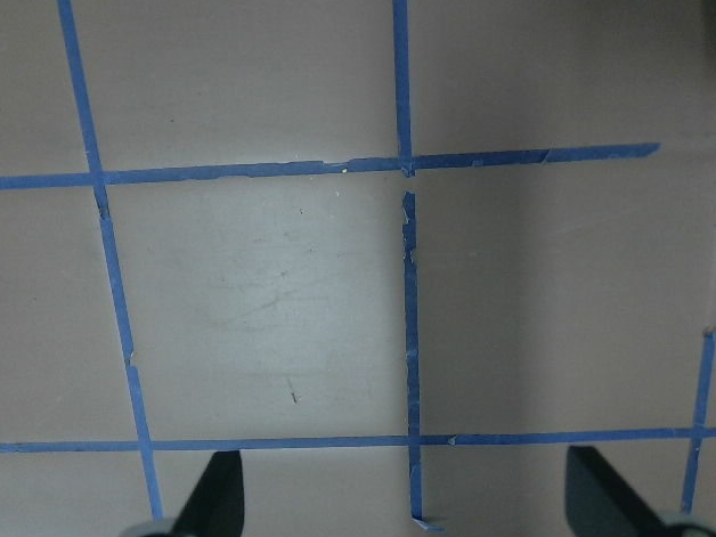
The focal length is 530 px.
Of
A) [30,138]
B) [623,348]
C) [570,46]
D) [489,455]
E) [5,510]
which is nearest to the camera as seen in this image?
[570,46]

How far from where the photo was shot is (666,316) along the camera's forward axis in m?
0.42

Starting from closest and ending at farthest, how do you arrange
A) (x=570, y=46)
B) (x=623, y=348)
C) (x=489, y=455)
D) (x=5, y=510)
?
(x=570, y=46) → (x=623, y=348) → (x=489, y=455) → (x=5, y=510)

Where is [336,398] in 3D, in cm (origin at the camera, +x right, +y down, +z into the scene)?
(-1.8, 11.1, 45.2)

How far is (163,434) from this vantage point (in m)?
0.47

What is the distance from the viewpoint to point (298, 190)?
0.41 m

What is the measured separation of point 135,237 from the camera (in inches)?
16.57

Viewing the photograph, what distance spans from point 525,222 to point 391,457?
0.23 meters

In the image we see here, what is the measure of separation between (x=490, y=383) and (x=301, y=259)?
18.9 centimetres

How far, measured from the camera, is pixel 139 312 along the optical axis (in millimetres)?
438

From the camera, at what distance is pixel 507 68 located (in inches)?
14.78

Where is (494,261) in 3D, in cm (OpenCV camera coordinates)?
(10.7, -0.5, 41.4)

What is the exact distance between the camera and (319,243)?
0.42 meters

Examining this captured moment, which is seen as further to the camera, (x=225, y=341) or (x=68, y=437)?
(x=68, y=437)

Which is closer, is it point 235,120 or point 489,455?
point 235,120

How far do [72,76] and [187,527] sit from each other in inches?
15.05

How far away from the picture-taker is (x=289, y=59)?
1.246 feet

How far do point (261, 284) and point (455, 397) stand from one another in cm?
18.8

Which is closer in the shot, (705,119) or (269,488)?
(705,119)

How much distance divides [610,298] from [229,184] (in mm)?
311

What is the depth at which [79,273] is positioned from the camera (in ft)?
1.41

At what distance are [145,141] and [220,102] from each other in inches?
2.60

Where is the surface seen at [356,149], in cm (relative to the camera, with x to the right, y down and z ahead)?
(-0.1, -8.8, 39.5)
